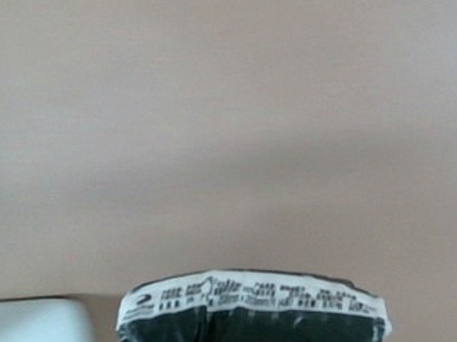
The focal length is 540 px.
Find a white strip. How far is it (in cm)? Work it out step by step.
Location: (222, 288)
Endpoints: (124, 299), (384, 303)
Span in the image = sqrt((384 - 124)^2 + (303 - 299)^2) = 260 px
Real span ≈ 6.4 cm
Distance = focal length * real span / span in the image = 540 * 6.4 / 260 = 13.3 cm
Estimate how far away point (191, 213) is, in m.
0.432
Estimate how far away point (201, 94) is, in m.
0.419
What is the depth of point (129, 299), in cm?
13.1
